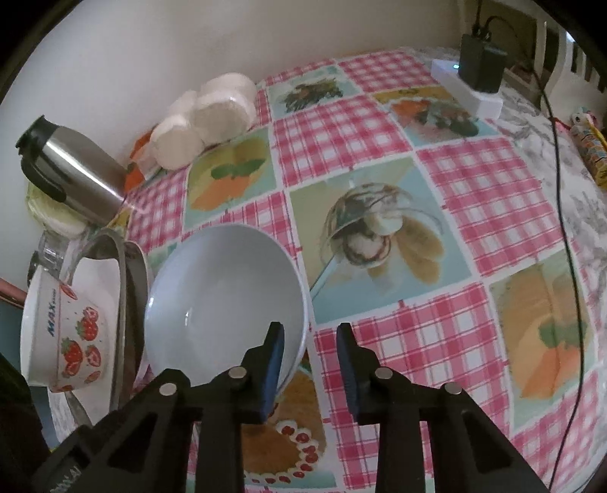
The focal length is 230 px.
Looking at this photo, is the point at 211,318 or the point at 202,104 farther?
the point at 202,104

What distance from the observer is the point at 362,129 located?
199mm

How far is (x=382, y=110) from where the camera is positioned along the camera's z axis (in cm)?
20.3

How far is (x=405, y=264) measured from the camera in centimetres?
14.9

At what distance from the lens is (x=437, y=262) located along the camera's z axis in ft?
0.466

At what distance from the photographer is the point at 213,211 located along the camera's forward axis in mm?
218

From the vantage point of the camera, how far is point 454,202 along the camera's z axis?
0.151 metres

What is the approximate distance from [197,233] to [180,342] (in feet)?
0.253

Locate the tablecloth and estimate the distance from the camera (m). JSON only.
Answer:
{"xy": [474, 212], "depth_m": 0.144}

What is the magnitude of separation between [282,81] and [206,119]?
17.0cm

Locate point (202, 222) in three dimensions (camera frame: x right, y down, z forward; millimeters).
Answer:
(-108, -46, 218)

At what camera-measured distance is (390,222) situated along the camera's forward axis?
16.2cm

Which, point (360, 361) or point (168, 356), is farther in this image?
point (168, 356)

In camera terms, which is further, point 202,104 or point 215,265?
point 202,104

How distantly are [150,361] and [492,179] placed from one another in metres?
0.297

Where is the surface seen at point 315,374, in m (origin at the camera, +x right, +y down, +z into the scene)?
(0.005, 0.070, 0.142)

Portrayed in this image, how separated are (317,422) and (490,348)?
0.412ft

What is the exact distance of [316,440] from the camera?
0.125 meters
